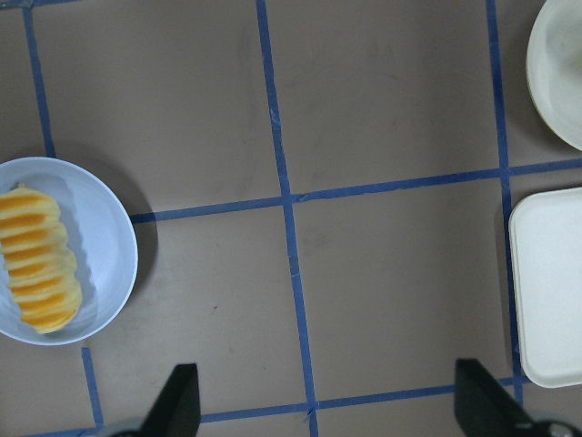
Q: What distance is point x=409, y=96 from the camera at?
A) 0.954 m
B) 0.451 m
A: B)
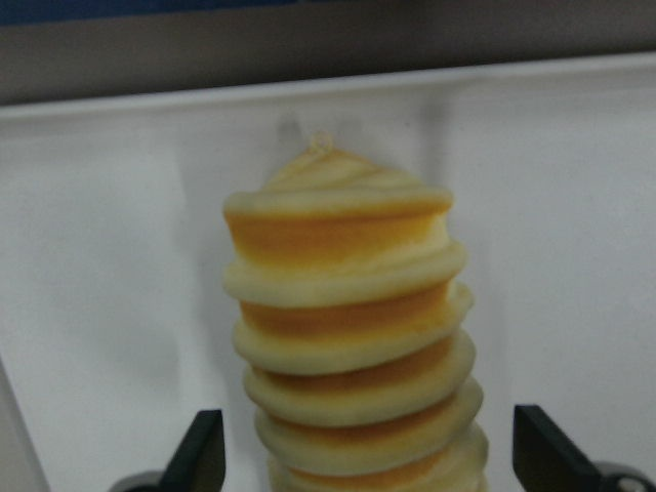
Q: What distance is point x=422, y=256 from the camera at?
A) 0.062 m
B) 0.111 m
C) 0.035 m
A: B)
